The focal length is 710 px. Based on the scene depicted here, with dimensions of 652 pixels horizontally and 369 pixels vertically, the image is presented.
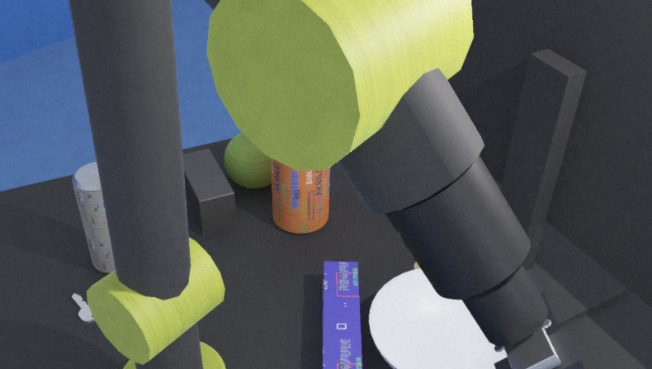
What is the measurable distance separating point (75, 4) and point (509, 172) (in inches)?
21.21

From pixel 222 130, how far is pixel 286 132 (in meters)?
2.390

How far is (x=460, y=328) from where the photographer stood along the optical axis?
791 mm

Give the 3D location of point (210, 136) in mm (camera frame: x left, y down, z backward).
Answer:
(429, -177, -2616)

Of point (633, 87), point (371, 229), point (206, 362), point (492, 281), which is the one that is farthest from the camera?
point (371, 229)

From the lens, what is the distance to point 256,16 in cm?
27.2

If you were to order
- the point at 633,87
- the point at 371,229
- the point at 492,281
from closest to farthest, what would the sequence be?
1. the point at 492,281
2. the point at 633,87
3. the point at 371,229

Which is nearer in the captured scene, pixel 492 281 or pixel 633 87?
pixel 492 281

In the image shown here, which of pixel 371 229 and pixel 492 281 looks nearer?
pixel 492 281

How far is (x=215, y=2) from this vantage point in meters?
0.316

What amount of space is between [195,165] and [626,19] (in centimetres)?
55.1

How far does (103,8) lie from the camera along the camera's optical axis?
1.365ft

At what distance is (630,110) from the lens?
66.9cm

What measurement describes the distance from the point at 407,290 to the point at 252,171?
27.6 cm

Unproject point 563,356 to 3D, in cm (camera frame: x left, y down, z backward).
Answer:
(-10.6, 7.6, -31.2)

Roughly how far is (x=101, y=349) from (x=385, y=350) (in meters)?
0.306

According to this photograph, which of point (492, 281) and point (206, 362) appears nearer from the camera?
point (492, 281)

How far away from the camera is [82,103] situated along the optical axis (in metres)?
2.780

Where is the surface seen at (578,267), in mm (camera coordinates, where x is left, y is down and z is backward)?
(-311, 103, -865)

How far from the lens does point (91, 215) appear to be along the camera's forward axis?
2.610 ft

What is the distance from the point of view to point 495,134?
33.74 inches

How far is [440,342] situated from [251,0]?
1.911ft

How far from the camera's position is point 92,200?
78.1cm
